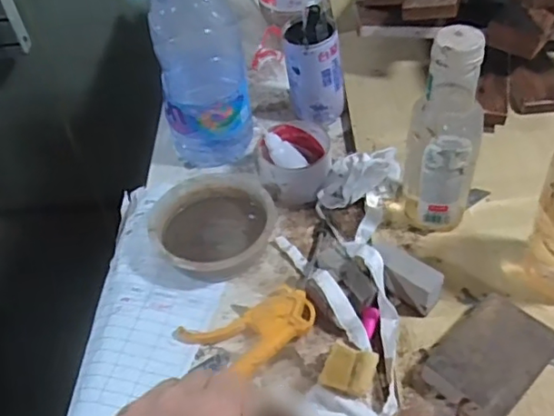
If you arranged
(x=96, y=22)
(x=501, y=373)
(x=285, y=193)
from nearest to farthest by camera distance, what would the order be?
1. (x=501, y=373)
2. (x=285, y=193)
3. (x=96, y=22)

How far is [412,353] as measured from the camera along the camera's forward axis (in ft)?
1.676

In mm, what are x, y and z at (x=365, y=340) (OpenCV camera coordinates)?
(80, 120, 532)

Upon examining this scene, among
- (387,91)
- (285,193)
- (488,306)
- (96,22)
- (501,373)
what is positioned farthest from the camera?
(96,22)

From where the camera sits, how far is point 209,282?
23.49 inches

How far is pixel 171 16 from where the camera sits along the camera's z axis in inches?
22.99

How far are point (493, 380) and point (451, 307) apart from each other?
3.57 inches

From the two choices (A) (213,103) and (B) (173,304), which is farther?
(A) (213,103)

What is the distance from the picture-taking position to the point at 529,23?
722 millimetres

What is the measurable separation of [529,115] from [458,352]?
35.6 centimetres

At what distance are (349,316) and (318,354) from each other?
0.044m

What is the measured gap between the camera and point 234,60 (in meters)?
0.641

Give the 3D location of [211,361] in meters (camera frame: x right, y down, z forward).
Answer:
(-0.060, 0.139, 0.534)

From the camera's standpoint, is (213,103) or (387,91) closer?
(213,103)

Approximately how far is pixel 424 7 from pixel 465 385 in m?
0.428

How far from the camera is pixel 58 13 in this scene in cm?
134.0

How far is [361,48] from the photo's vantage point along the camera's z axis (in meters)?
0.807

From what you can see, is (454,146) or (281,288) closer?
(454,146)

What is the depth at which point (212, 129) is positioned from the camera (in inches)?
25.77

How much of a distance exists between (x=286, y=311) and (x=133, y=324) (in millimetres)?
150

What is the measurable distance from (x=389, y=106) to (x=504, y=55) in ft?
0.527

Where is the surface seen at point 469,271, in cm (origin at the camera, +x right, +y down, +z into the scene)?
(18.5, 6.1, 56.5)

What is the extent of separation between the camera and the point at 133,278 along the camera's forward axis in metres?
0.602
